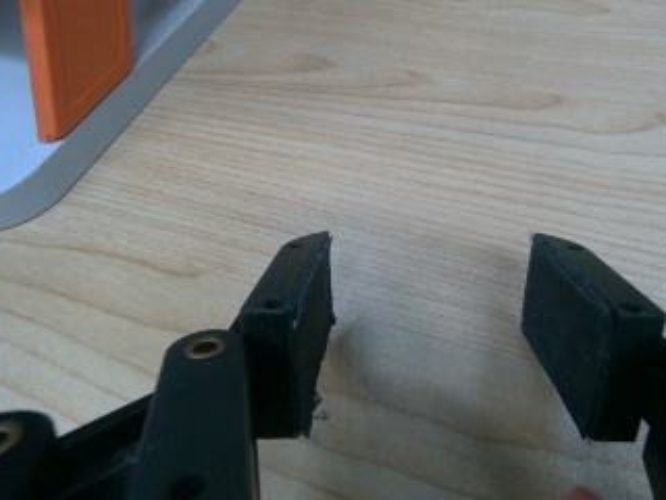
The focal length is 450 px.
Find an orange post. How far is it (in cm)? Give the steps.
Pixel: (78, 30)
Edges: (30, 71), (132, 65)
Size in pixels = √((132 − 30)² + (71 − 65)²) = 102 px
Real size ≈ 3.1 cm
Distance from the camera = focal length × real size ÷ size in pixels = 450 × 3.1 ÷ 102 = 13.7 cm
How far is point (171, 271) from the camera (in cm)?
12.5
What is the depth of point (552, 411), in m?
0.101
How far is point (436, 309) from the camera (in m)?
0.115
